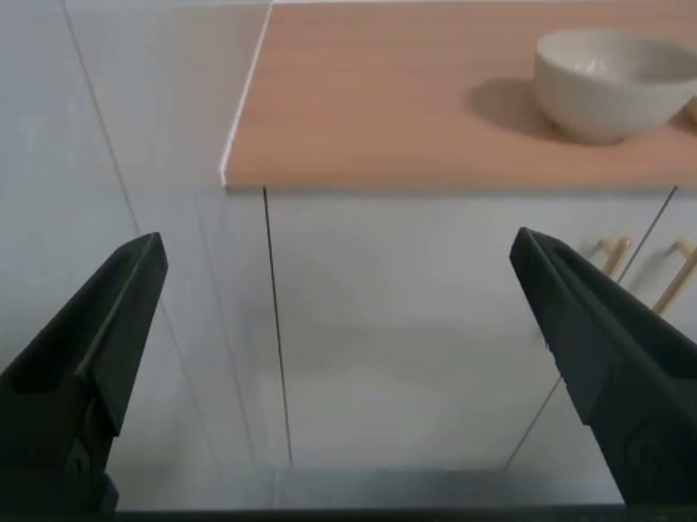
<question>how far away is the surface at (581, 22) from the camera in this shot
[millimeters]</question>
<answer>The camera is 665 mm from the surface at (581, 22).</answer>
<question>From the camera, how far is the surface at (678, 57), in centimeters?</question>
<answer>The depth is 43.6 cm.</answer>
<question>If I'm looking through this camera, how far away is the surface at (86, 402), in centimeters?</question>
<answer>I'd say 7.7 cm.</answer>
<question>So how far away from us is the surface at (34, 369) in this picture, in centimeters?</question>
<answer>I'd estimate 7.6 cm.</answer>
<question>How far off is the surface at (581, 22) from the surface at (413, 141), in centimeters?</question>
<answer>Roughly 39.9 cm.</answer>
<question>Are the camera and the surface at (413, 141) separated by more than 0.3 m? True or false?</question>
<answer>true</answer>
